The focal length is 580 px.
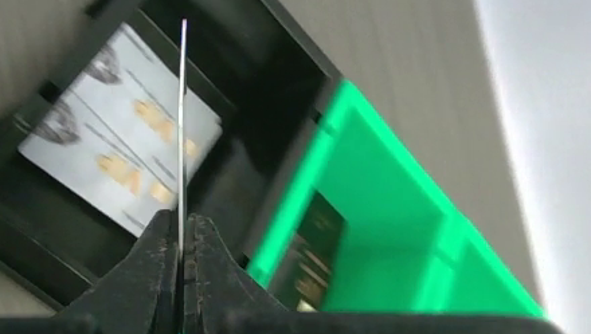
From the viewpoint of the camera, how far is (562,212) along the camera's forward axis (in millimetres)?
614

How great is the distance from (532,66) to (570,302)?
234mm

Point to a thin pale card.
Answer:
(183, 107)

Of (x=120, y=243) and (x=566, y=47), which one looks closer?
(x=120, y=243)

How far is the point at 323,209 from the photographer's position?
0.39 metres

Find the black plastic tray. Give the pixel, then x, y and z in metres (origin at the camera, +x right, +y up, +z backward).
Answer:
(262,12), at (-0.017, 0.077, -0.290)

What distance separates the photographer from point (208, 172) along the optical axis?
322 millimetres

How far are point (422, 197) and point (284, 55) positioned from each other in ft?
0.40

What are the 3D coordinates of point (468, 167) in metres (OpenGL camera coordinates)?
(0.146, 0.000, -0.539)

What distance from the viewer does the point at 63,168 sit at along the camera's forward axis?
26.7 cm

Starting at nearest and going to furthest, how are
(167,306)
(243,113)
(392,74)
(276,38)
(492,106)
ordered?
(167,306) < (276,38) < (243,113) < (392,74) < (492,106)

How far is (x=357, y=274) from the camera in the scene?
1.233 ft

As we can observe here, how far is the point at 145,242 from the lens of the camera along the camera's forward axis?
0.12 metres

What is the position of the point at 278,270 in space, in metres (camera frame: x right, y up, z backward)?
(-0.011, -0.062, -0.353)

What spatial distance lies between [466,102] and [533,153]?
0.11m

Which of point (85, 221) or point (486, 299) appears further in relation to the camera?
point (486, 299)

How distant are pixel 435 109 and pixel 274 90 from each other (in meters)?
0.23

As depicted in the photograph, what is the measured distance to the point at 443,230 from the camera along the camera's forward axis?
36.1 cm

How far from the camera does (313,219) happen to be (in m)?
0.39
